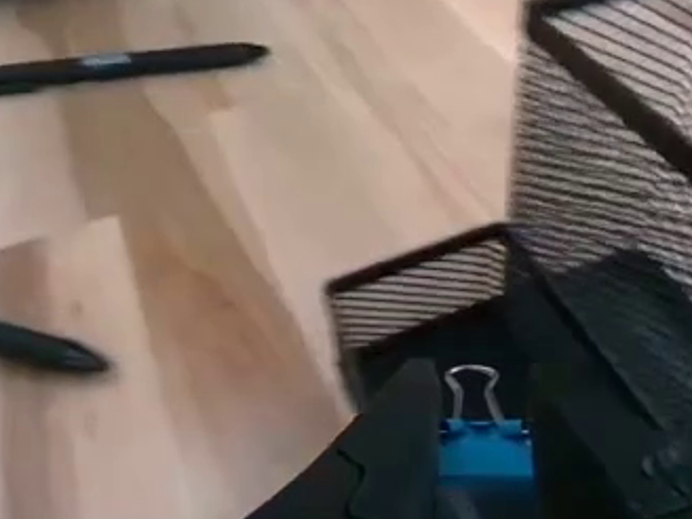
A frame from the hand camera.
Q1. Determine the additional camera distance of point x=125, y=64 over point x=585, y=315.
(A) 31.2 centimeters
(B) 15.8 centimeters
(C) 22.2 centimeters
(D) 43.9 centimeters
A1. (B) 15.8 centimeters

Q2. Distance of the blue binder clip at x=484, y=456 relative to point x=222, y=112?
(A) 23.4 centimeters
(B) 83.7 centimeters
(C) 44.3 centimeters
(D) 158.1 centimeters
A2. (A) 23.4 centimeters

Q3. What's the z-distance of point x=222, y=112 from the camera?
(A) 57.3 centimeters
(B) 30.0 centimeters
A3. (B) 30.0 centimeters

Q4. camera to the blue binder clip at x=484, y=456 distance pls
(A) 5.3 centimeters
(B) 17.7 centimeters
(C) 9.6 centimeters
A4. (C) 9.6 centimeters

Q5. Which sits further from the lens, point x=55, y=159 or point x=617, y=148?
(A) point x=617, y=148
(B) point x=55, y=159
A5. (B) point x=55, y=159

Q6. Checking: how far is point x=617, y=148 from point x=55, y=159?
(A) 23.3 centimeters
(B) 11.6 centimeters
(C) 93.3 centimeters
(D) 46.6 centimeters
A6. (A) 23.3 centimeters

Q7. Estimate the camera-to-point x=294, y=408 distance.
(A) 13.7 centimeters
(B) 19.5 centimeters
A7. (B) 19.5 centimeters

